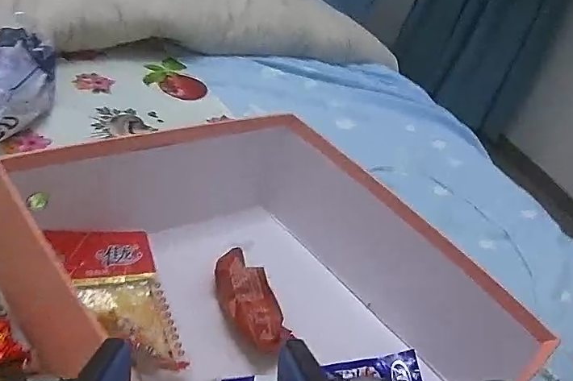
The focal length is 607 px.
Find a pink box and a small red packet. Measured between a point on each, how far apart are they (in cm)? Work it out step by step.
Pink box: at (55, 275), depth ≈ 35.9 cm
Small red packet: at (247, 299), depth ≈ 49.5 cm
Difference across the image ≈ 13.0 cm
Depth difference = 49.5 - 35.9 = 13.6 cm
Straight-line distance = √(difference across the image² + depth difference²) = √(13.0² + 13.6²) = 18.8 cm
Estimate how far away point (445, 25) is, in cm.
230.3
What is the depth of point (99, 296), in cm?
49.0
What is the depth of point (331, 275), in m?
0.592
